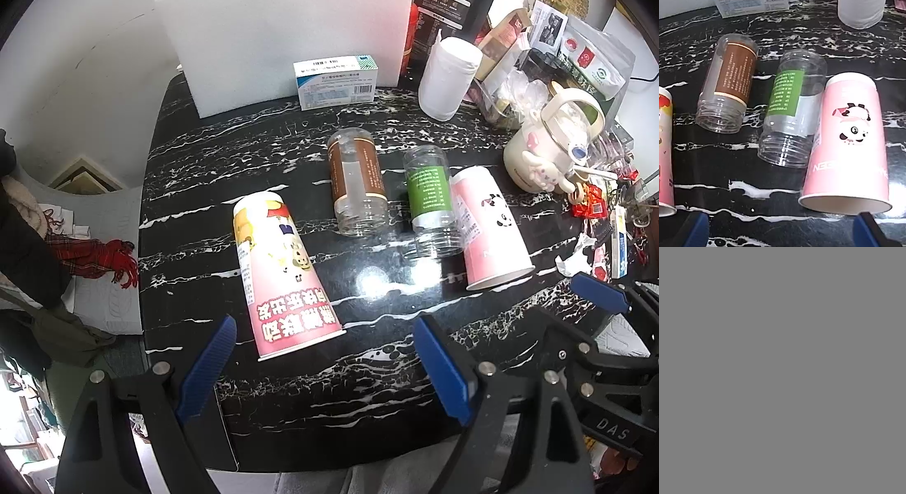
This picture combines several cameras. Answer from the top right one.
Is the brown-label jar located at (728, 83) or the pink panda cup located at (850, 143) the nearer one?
The nearer one is the pink panda cup.
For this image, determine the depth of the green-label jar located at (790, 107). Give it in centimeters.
I'd say 25.4 centimeters.
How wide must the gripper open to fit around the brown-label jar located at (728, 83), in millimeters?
That'd be about 56 millimeters.
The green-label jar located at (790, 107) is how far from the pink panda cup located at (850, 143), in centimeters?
Around 7.4 centimeters, point to point.
